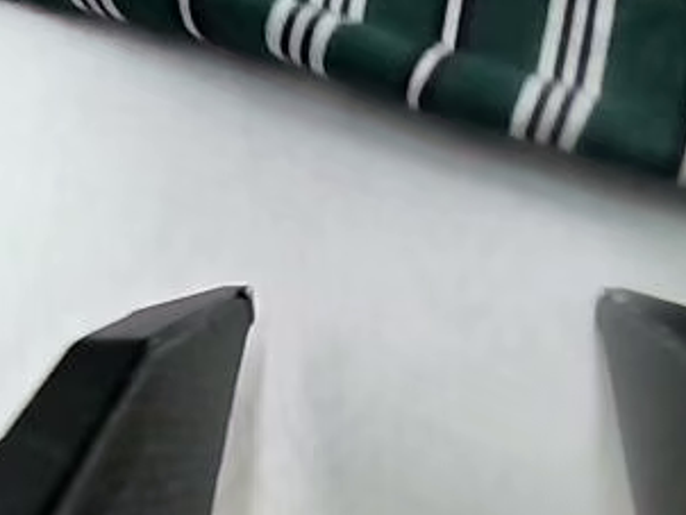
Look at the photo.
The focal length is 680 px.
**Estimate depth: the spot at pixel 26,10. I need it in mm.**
Approx. 148 mm.

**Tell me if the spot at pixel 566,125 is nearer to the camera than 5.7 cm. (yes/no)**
No.

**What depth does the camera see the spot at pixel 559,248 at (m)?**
Approx. 0.113 m.

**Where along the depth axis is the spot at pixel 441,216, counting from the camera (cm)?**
Approx. 11.9 cm.

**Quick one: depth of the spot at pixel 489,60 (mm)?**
Approx. 112 mm.

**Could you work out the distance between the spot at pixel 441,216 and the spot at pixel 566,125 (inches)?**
Approx. 1.0 in.

